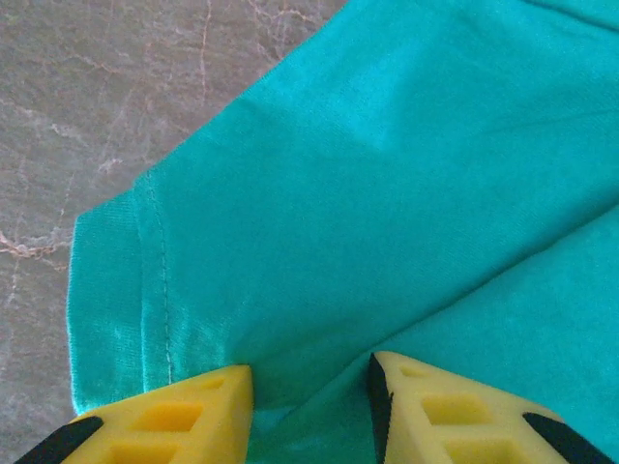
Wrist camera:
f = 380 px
I'd like the distance from the camera to the point at (406, 418).
~63 millimeters
Does the camera see the point at (475, 397) at a greater distance than the point at (565, 321)?
Nope
Say the depth of the point at (322, 408).
~95 millimeters
